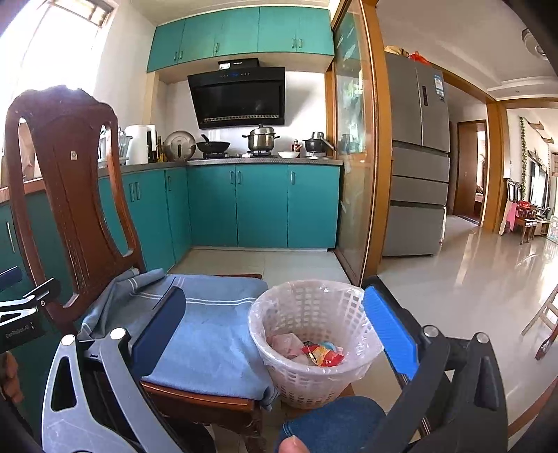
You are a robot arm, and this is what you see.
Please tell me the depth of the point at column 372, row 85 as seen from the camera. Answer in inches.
About 35.1 in from the camera.

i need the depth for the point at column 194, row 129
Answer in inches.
I'd say 79.6 in.

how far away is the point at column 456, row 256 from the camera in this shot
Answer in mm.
1638 mm or so.

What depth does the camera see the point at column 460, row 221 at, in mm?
I'd estimate 2941 mm.

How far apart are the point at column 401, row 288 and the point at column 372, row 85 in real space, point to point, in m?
Estimated: 1.283 m.

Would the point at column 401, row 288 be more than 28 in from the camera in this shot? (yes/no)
Yes.

